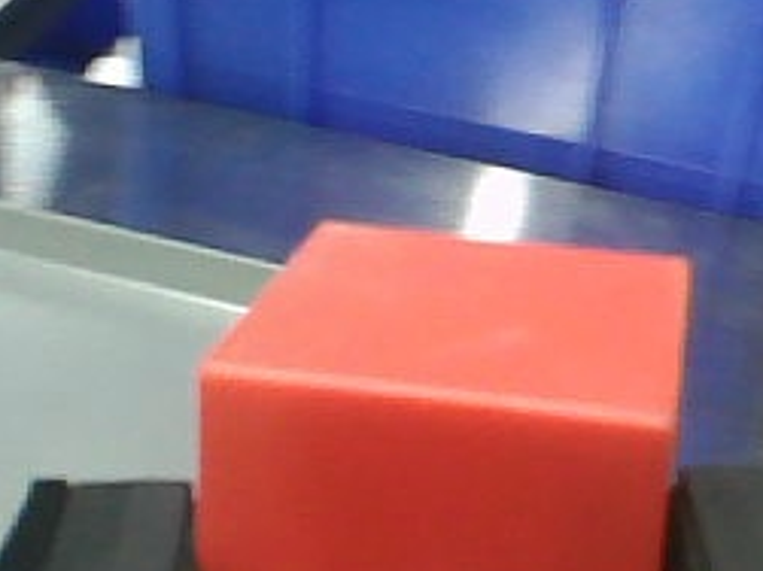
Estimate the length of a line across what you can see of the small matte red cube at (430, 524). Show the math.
Real span ≈ 3.3 cm
Edge pixels: (198, 501), (661, 547)
Span in the image = √((661 − 198)² + (547 − 501)²) = 465 px
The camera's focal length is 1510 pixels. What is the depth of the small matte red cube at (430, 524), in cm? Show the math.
Depth = focal length × real span / span in the image = 1510 × 3.3 / 465 = 10.7 cm
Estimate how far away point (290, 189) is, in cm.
62.4
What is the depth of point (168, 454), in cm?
46.7
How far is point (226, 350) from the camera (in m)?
0.11
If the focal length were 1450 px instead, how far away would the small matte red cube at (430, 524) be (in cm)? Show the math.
Depth = focal length × real span / span in the image = 1450 × 3.3 / 465 = 10.3 cm
